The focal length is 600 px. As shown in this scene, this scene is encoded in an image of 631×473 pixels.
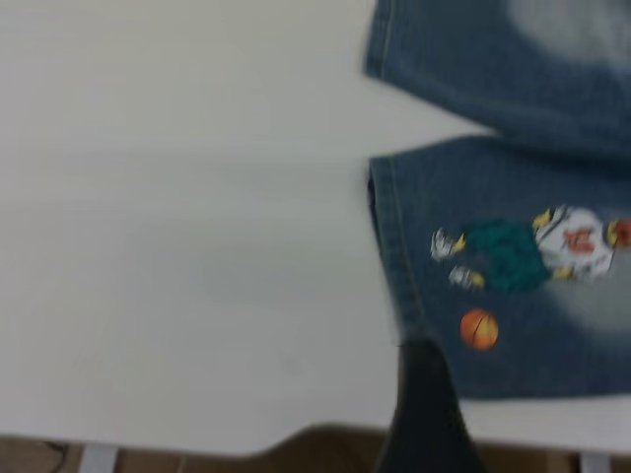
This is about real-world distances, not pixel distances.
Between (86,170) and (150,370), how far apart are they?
0.162m

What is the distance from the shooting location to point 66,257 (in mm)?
429

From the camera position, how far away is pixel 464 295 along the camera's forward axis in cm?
41.2

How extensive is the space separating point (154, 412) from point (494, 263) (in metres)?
0.248

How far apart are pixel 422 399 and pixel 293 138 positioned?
403 mm

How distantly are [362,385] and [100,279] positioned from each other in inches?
7.73

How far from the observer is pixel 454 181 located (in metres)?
0.455

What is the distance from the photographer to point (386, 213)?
1.438 feet

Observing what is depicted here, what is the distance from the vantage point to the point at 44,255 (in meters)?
0.428

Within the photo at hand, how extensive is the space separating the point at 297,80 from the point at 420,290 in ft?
0.699

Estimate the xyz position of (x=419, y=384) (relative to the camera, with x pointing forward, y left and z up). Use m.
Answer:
(0.104, -0.017, -0.024)

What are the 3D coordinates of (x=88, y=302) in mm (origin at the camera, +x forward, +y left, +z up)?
(418, 160, -41)

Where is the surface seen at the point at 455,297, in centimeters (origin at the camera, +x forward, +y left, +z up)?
(41.1, -9.1, -3.7)

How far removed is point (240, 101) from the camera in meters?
0.494

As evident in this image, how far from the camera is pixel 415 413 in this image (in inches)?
3.75

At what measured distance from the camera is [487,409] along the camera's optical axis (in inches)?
14.97

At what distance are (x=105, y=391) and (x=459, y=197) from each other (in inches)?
11.01

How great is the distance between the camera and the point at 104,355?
0.402 metres
